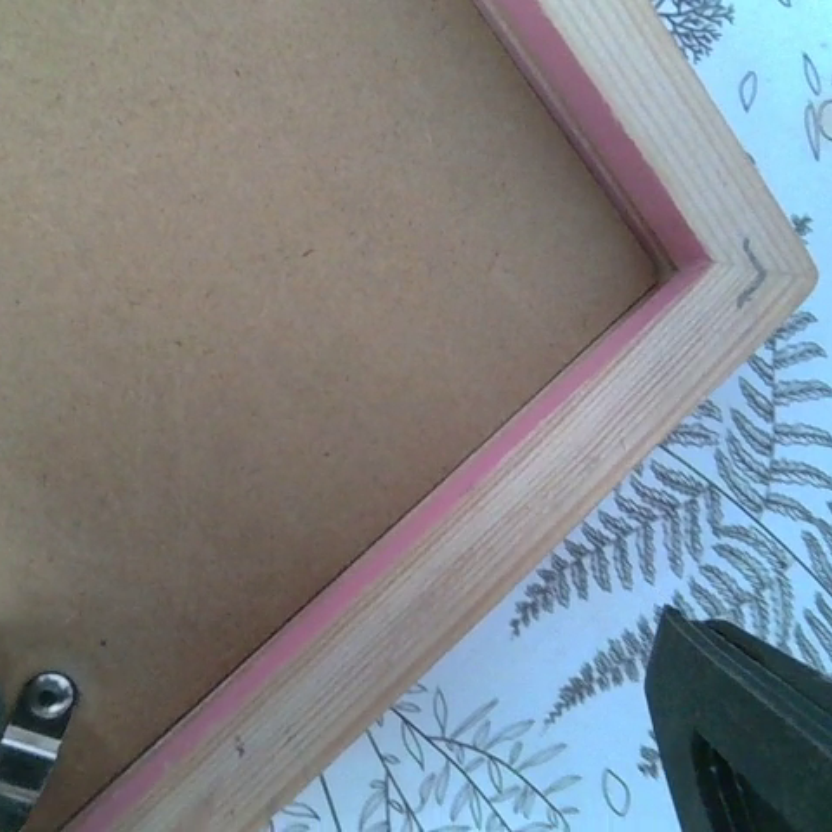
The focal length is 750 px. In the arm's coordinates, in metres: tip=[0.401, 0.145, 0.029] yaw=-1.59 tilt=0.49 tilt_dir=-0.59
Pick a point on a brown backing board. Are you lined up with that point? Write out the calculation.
Brown backing board: pixel (75, 286)
Spot straight below the gripper: (316, 675)
Gap right in the picture ≈ -0.030 m
Gap up in the picture ≈ 0.052 m
Picture right, in the arm's axes = (cos(yaw), sin(yaw)) = (cos(-1.59), sin(-1.59)) = (-0.019, -1.000)
Picture up, in the arm's axes = (-sin(yaw), cos(yaw)) = (1.000, -0.019)
Move = gap right × picture right + gap up × picture up = -0.030 × (-0.019, -1.000) + 0.052 × (1.000, -0.019) = (0.053, 0.029) m
New position = tip + move = (0.401, 0.145) + (0.053, 0.029) = (0.454, 0.174) m
Length of the move = √(0.053² + 0.029²) = 0.060 m
Lined up (within 0.02 m)? 0.060 ≥ 0.02, so no
